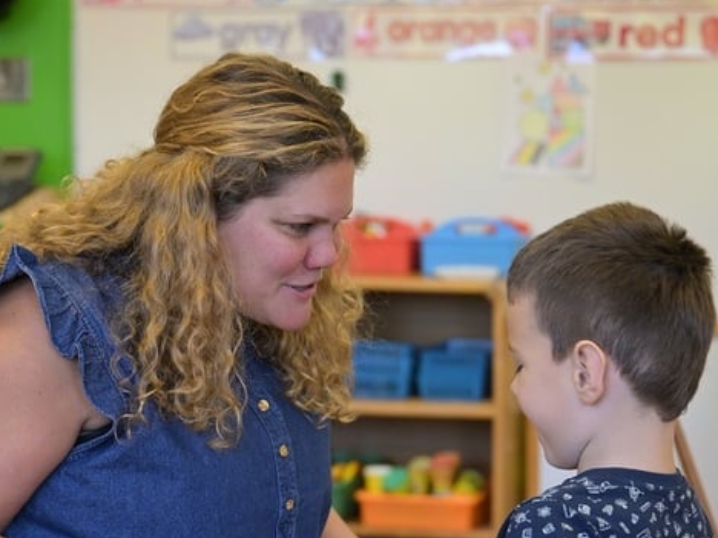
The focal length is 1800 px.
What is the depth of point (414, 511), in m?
4.738
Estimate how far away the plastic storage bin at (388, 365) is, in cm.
484.4
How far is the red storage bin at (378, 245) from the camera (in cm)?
477.0
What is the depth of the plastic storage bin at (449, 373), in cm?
477.7
